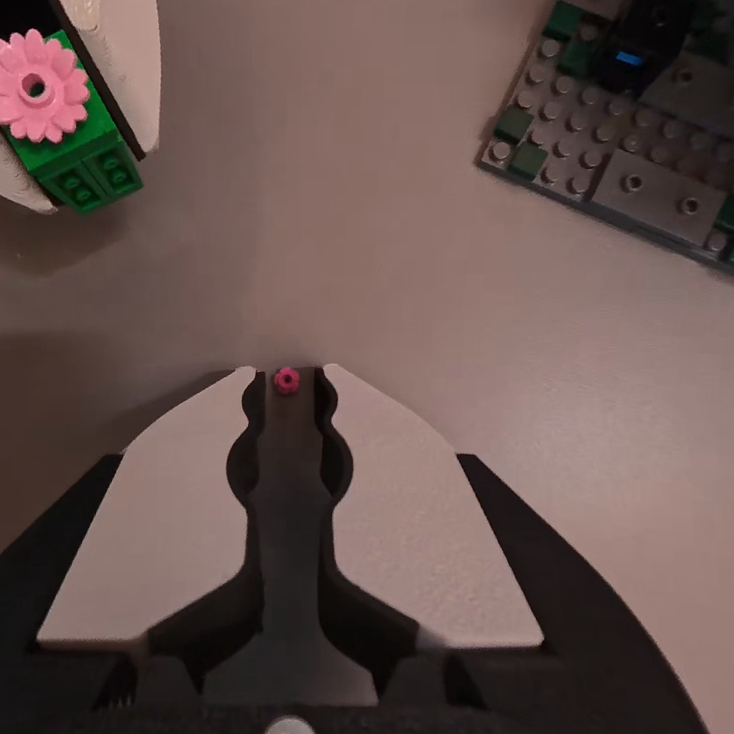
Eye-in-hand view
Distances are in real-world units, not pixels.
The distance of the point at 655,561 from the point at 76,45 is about 18 centimetres.
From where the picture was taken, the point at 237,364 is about 14 centimetres away.
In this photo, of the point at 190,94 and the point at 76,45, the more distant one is the point at 190,94.
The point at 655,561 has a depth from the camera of 15 centimetres.
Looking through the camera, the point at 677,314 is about 16 centimetres away.
